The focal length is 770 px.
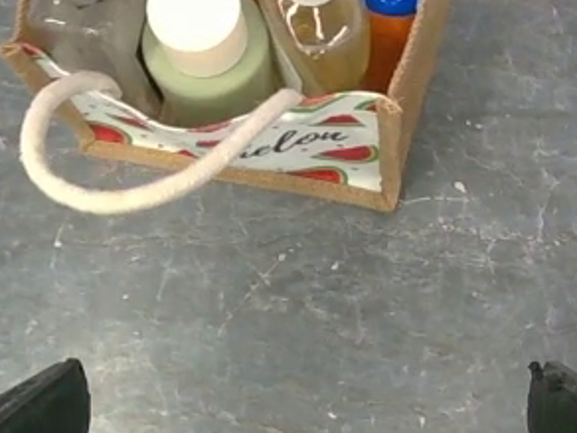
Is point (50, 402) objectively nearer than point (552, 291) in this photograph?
Yes

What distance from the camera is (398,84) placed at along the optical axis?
15.16 inches

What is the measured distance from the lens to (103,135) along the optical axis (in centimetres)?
53.9

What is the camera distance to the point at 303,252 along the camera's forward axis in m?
0.53

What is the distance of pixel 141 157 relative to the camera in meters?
0.55

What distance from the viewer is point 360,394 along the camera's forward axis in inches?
19.79

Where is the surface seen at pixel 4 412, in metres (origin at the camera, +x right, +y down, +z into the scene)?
(-0.043, 0.029, 0.114)

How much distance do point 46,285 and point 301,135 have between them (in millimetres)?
212

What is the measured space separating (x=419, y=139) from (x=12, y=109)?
288 millimetres

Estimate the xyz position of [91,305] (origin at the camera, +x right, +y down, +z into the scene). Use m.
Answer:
(-0.133, 0.061, 0.525)

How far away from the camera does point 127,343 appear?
0.52 meters

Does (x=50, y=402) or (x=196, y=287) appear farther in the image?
(x=196, y=287)

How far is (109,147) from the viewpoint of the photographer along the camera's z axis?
54.7 centimetres

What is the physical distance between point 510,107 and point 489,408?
20.9 cm

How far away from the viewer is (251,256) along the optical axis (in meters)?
0.53

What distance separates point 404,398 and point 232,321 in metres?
0.13

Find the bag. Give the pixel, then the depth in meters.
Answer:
(275, 151), 0.470 meters

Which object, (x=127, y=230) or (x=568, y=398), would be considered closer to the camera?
(x=568, y=398)
